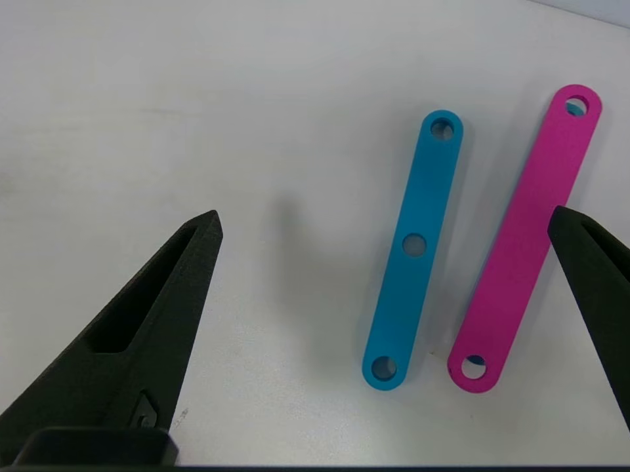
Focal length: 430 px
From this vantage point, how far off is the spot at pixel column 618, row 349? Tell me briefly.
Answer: Depth: 3.4 in.
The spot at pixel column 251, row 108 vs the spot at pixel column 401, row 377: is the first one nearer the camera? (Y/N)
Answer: N
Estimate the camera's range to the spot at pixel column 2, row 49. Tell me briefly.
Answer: Looks like 8.7 in.
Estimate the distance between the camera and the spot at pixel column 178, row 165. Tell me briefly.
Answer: 7.8 in from the camera.
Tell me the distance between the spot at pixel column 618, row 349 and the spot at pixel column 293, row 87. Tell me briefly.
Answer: 6.4 in
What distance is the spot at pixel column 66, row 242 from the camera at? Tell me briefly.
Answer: Estimated at 7.9 in.
